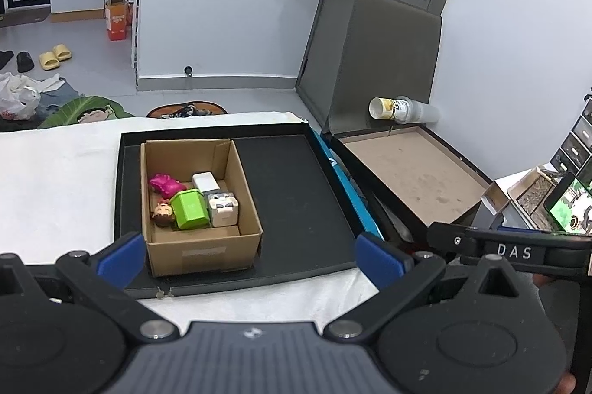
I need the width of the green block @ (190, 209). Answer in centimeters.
5.4 cm
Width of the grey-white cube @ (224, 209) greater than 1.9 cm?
yes
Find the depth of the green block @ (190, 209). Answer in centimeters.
49.0 cm
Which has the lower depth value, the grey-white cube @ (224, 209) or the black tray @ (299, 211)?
the grey-white cube
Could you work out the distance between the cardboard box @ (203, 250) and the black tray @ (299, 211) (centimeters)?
23.7 cm
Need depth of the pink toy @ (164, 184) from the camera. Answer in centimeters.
53.4 cm
